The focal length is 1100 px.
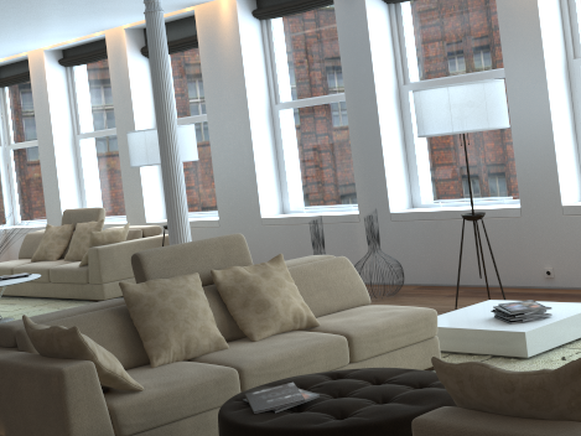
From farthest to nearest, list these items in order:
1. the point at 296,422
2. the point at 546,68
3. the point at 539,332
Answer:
the point at 546,68, the point at 539,332, the point at 296,422

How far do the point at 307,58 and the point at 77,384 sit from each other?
695cm

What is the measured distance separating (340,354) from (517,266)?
376cm

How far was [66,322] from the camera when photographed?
557cm

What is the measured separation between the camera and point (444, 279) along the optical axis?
992 cm

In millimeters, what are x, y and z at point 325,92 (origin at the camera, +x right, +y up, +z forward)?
(353, 1285, 11171)

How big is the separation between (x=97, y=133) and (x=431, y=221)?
5.75 meters

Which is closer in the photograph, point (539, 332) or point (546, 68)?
point (539, 332)

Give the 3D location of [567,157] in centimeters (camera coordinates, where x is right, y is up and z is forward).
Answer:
(226, 50, 904)

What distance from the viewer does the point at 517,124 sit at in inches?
360

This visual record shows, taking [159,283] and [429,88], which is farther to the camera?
[429,88]

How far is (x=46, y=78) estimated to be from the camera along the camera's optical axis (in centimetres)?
1426

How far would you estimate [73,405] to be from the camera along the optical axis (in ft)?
15.8

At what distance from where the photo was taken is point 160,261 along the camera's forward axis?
19.9ft

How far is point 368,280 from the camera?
10591mm

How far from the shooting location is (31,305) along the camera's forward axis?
1177 cm

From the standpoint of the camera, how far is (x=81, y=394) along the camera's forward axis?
15.9 feet

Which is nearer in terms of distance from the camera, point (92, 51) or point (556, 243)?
point (556, 243)

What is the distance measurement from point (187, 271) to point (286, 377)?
889 millimetres

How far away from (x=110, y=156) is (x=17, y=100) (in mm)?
2410

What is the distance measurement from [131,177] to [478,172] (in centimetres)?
485

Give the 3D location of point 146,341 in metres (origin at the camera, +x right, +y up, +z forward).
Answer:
(-0.74, -0.63, 5.66)

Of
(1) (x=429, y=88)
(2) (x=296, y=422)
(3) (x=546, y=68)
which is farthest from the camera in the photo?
(3) (x=546, y=68)
